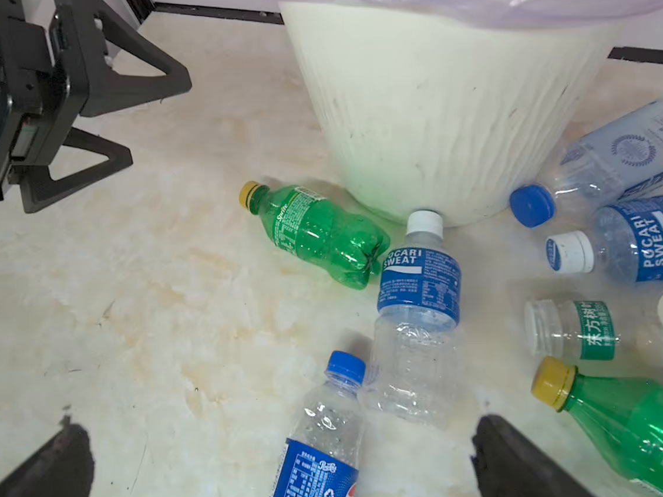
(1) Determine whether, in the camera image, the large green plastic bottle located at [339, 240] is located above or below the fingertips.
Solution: above
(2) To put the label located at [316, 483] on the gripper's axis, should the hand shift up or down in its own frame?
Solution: down
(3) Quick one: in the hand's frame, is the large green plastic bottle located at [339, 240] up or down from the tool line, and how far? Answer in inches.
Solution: down 3.5 in
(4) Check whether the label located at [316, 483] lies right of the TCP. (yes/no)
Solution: yes
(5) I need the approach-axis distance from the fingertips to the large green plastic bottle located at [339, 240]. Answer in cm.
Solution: 24.2 cm
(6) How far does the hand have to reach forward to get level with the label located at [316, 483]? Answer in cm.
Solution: 10.0 cm
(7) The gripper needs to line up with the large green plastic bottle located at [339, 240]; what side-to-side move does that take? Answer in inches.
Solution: right 2.2 in
